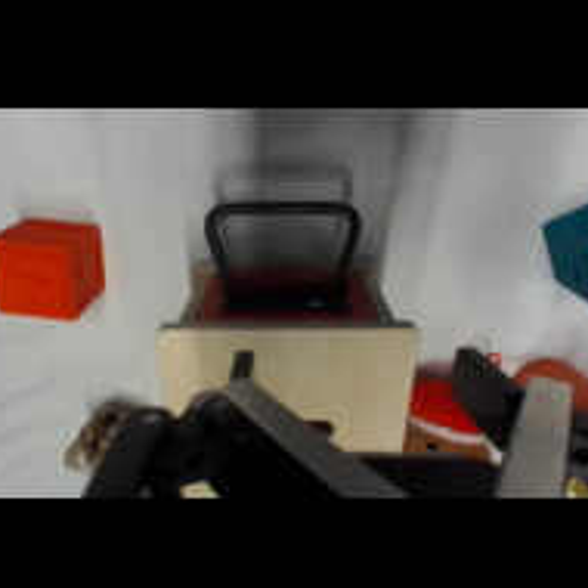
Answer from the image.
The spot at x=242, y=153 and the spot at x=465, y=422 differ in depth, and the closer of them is the spot at x=242, y=153.
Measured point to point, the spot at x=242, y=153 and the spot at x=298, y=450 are 24 cm apart.
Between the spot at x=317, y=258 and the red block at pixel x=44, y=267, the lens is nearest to the red block at pixel x=44, y=267.
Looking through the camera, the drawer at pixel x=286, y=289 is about 26 cm away.
